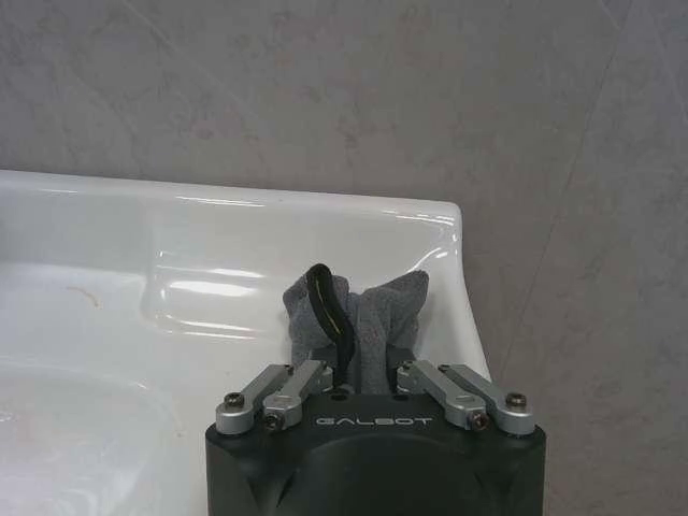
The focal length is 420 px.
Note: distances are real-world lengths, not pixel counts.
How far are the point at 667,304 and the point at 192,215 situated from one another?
0.377 metres

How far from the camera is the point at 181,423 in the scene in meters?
0.220

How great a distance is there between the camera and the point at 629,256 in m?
0.314

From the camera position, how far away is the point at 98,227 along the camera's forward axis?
29.5cm

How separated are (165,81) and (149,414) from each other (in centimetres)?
20.3

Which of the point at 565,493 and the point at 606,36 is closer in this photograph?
the point at 606,36

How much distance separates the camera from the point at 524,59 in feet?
0.806

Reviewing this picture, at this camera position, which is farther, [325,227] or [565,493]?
[565,493]

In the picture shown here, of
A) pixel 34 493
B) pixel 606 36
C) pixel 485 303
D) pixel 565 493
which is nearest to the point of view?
pixel 34 493

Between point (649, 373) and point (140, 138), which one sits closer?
point (140, 138)

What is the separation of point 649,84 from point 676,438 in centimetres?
37.4

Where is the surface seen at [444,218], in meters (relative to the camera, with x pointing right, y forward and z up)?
(0.071, 0.280, 0.028)

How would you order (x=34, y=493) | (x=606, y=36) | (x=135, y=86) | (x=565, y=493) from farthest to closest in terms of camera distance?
(x=565, y=493)
(x=135, y=86)
(x=606, y=36)
(x=34, y=493)

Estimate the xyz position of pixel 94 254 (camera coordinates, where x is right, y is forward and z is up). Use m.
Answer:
(-0.179, 0.304, 0.004)

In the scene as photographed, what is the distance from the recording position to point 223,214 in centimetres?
28.6

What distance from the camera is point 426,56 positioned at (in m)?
0.248

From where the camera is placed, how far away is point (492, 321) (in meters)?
0.359

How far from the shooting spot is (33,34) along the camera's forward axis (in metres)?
0.255

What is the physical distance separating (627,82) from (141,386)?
1.115ft

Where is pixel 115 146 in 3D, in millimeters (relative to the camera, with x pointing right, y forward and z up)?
(-157, 292, 80)

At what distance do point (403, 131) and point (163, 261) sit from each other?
7.34 inches

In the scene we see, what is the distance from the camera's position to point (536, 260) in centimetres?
32.2
